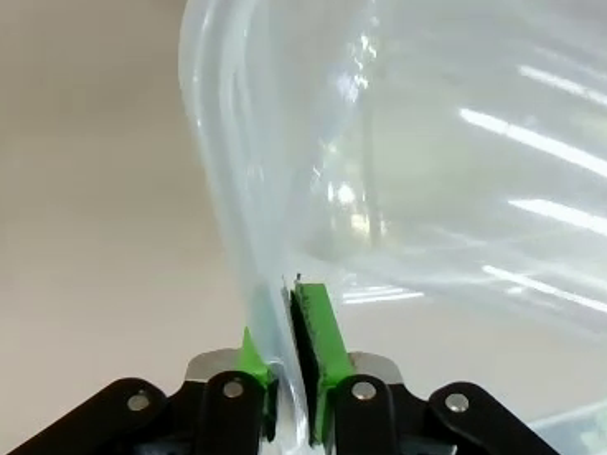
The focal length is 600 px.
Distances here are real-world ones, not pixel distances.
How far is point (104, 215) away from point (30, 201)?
39 millimetres

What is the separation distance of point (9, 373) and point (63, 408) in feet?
0.154

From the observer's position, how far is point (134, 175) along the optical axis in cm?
28.1

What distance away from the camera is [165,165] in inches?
11.05

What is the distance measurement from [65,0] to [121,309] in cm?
17.6

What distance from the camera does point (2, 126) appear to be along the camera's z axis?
0.831 feet

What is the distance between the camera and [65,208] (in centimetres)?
28.5

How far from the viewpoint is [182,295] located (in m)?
0.330

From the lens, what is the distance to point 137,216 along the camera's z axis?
0.295 m

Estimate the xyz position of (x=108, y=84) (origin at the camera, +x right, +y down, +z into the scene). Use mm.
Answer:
(-87, -63, 252)

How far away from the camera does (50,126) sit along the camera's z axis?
0.258m

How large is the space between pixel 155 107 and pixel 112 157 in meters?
0.034

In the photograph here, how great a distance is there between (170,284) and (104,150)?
3.49 inches

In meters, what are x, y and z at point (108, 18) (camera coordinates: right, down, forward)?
(-0.083, -0.089, 0.235)

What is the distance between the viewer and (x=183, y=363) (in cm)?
36.3

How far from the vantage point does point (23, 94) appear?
9.72 inches

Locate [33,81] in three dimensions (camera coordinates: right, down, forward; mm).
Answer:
(-121, -65, 244)
